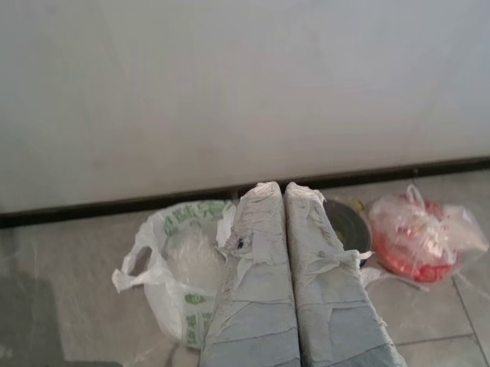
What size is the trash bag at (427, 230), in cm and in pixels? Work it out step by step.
Real size ≈ 19.3 cm
Edges: (378, 256), (467, 210)
Size in pixels = √((467 − 378)² + (256 − 210)²) = 100 px
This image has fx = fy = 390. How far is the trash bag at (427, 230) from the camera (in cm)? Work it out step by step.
Distance = focal length × real size / size in pixels = 390 × 19.3 / 100 = 75.3 cm
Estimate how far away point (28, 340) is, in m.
0.74
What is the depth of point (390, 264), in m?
0.75
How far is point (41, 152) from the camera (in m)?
0.70
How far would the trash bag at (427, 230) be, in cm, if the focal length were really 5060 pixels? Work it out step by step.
Distance = focal length × real size / size in pixels = 5060 × 19.3 / 100 = 976.6 cm
